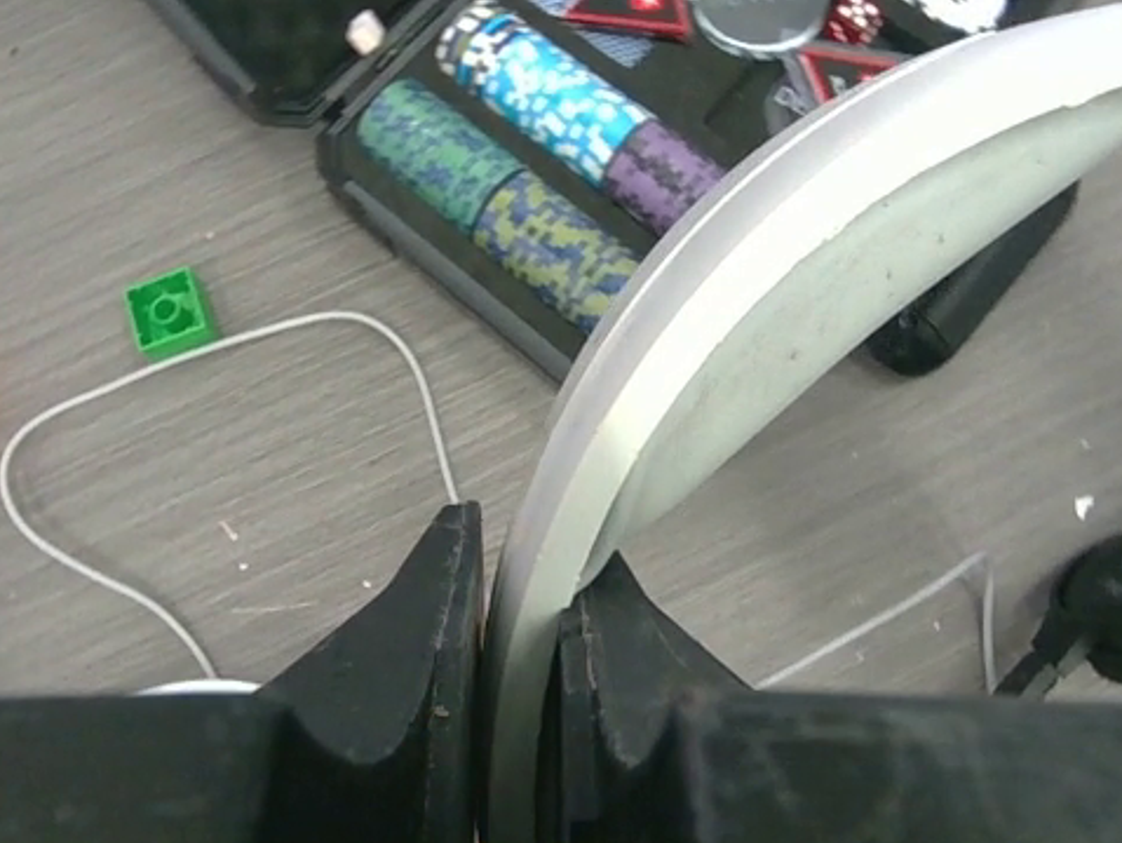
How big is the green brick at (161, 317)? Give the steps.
Real span ~ 3.8 cm
Edge pixels: (132, 328), (208, 301)
Span in the image = sqrt((208 - 132)**2 + (328 - 301)**2) = 81 px
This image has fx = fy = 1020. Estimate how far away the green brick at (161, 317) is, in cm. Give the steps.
Depth = focal length * real span / span in the image = 1020 * 3.8 / 81 = 47.9 cm
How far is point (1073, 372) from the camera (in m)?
0.444
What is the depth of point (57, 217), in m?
0.497
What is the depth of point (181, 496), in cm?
45.5
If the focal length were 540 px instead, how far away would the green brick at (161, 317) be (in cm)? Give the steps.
Depth = focal length * real span / span in the image = 540 * 3.8 / 81 = 25.3 cm
